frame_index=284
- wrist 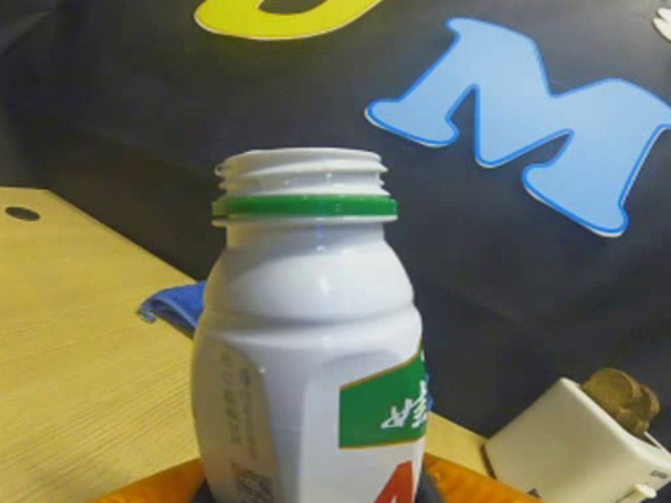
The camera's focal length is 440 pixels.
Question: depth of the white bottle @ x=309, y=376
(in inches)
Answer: About 3.1 in from the camera.

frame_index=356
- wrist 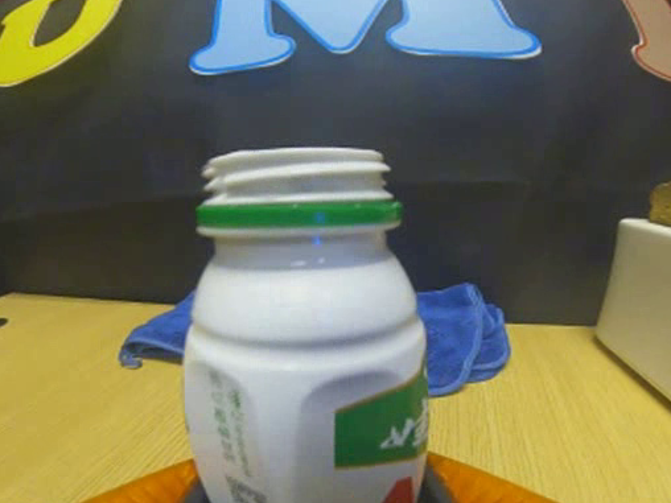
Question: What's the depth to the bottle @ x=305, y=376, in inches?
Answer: Its depth is about 3.1 in.

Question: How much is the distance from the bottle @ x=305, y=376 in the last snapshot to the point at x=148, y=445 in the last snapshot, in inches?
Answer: About 8.0 in, straight-line.

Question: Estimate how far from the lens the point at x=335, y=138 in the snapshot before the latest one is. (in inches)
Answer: It's roughly 20.8 in from the lens.

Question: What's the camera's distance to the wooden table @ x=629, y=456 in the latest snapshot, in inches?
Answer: About 7.2 in.

